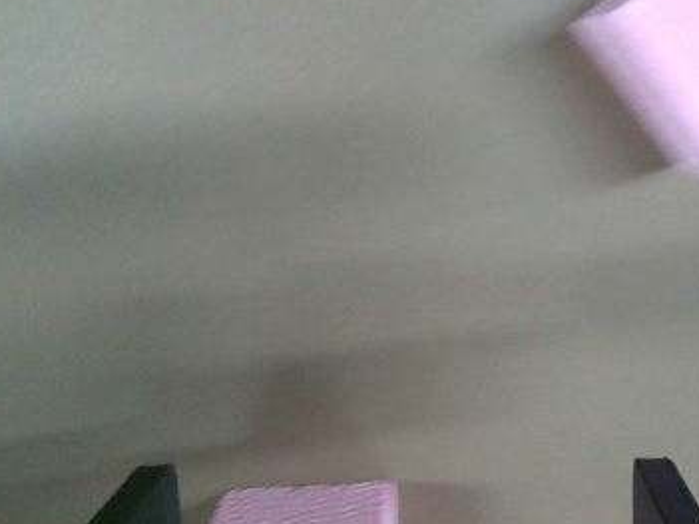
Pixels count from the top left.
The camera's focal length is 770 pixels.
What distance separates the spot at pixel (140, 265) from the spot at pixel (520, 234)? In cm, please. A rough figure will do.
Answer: about 13 cm
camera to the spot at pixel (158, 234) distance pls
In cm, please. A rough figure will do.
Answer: about 27 cm
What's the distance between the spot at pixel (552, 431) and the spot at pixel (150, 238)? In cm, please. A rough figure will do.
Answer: about 16 cm
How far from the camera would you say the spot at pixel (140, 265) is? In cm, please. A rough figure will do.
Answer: about 28 cm
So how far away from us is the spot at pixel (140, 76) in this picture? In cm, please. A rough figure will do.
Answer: about 26 cm
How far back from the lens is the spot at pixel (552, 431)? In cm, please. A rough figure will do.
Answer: about 28 cm
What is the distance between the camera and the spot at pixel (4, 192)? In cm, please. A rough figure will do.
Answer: about 27 cm
